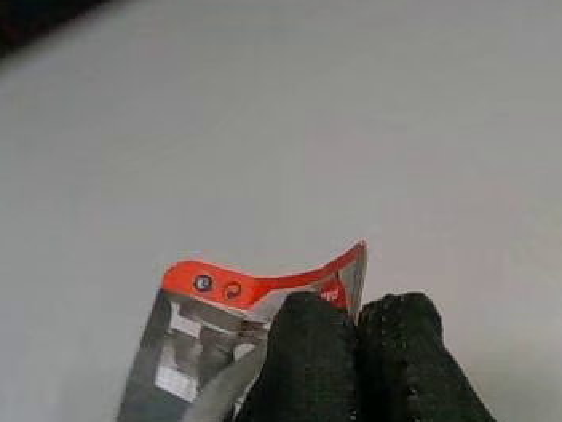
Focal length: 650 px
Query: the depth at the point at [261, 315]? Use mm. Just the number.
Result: 145
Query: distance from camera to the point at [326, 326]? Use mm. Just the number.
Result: 82
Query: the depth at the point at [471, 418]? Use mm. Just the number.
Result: 65
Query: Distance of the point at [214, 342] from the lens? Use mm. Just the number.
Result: 141
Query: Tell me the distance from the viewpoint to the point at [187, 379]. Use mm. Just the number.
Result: 137
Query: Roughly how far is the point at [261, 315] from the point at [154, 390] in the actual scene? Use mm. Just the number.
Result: 29
